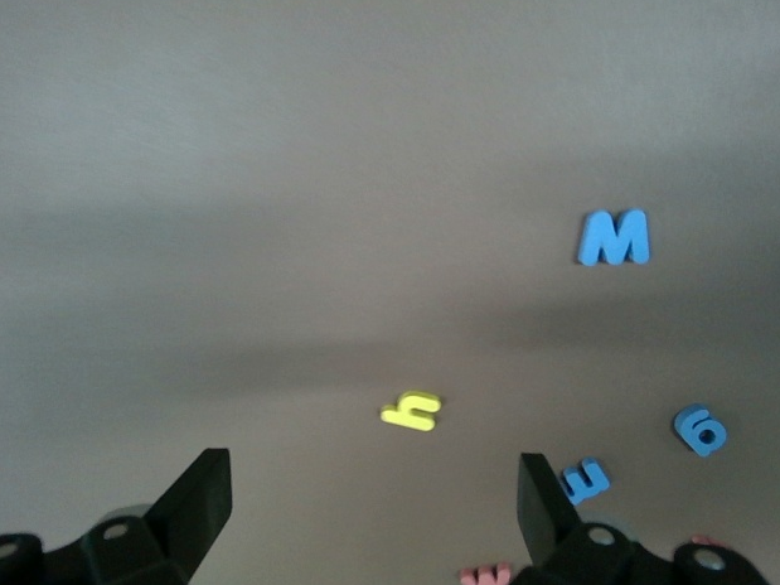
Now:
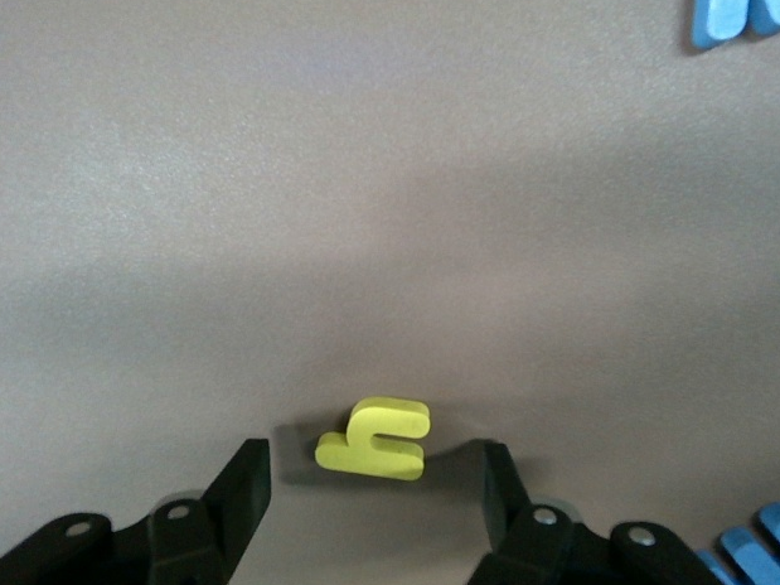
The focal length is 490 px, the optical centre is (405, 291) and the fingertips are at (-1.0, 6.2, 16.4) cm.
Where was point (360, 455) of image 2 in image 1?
[403, 417]
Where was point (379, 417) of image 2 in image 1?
[414, 400]
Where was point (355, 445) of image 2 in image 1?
[401, 412]
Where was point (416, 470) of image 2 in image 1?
[430, 426]
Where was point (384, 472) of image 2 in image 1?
[414, 425]
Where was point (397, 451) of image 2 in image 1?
[422, 417]
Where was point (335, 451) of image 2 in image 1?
[391, 414]
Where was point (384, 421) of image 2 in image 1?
[416, 402]
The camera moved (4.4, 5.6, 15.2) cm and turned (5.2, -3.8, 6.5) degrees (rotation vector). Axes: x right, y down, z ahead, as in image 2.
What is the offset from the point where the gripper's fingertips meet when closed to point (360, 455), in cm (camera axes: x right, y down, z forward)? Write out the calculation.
Match in image 1: (403, 417)
Lens distortion: small
With the camera's turn undone = (403, 417) rotated by (-5.2, 3.8, -6.5) degrees = (453, 464)
Shift in x = 453 - 360 = 93 px
Pixels from centre = 453 - 405 = 48 px
Depth = (focal length * move right - pixels from centre * move ahead) / shift = (490 * 4.4 - 48 * 15.2) / 93 = (2156 - 729.6) / 93 = 1426.4 / 93 = 15.3 cm
Right of the camera = (x - centre x) * depth / focal length = (360 - 405) * 15.3 / 490 = -1.4 cm
Down from the camera = (y - centre y) * depth / focal length = (455 - 291) * 15.3 / 490 = 5.1 cm
From the fingertips = (right, down, depth) - fingertips = (-1.4, 5.1, 15.3) - (-1.0, 6.2, 16.4) = (-0.4, -1.1, -1.1) cm
Between the fingers? maybe
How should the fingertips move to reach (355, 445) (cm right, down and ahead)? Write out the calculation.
Match in image 1: (401, 412)
Lens distortion: small
With the camera's turn undone = (401, 412) rotated by (-5.2, 3.8, -6.5) degrees = (451, 458)
Shift in x = 451 - 355 = 96 px
Pixels from centre = 451 - 405 = 46 px
Depth = (focal length * move right - pixels from centre * move ahead) / shift = (490 * 4.4 - 46 * 15.2) / 96 = (2156 - 699.2) / 96 = 1456.8 / 96 = 15.2 cm
Right of the camera = (x - centre x) * depth / focal length = (355 - 405) * 15.2 / 490 = -1.6 cm
Down from the camera = (y - centre y) * depth / focal length = (445 - 291) * 15.2 / 490 = 4.8 cm
From the fingertips = (right, down, depth) - fingertips = (-1.6, 4.8, 15.2) - (-1.0, 6.2, 16.4) = (-0.6, -1.4, -1.2) cm
Between the fingers? maybe
